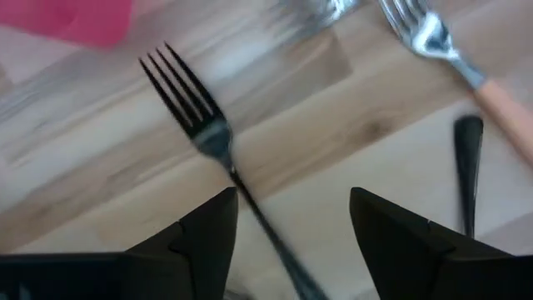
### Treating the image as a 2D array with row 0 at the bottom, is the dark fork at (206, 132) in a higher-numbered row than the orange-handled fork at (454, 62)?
No.

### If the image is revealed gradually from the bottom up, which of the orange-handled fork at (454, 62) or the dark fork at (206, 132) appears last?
The orange-handled fork.

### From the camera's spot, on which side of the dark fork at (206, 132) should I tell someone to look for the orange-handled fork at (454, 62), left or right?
Right.

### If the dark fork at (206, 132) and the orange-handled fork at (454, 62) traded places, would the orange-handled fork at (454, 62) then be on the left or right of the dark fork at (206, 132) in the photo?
Left.

